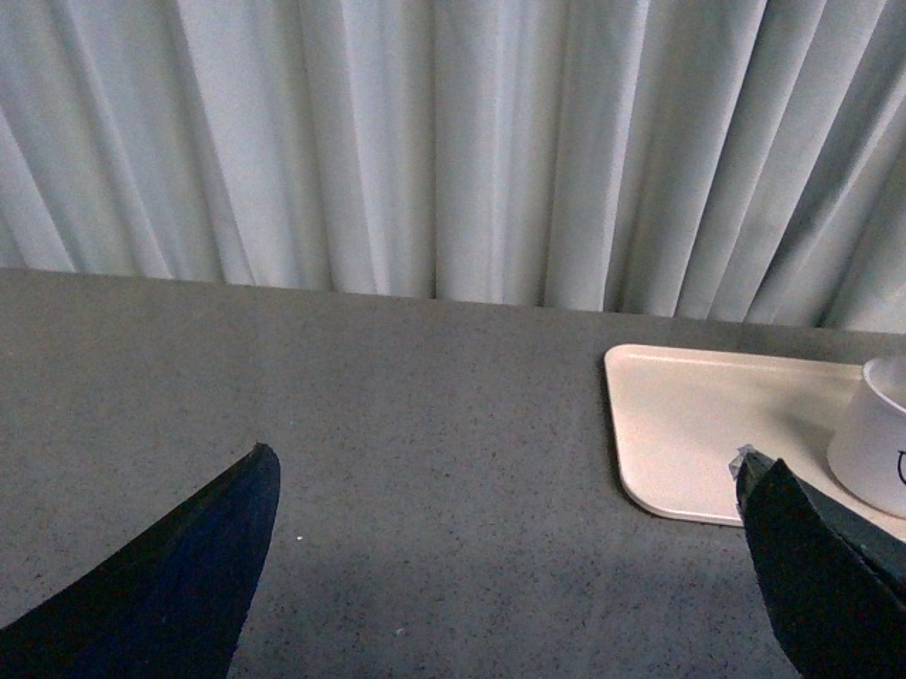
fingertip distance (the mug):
40 cm
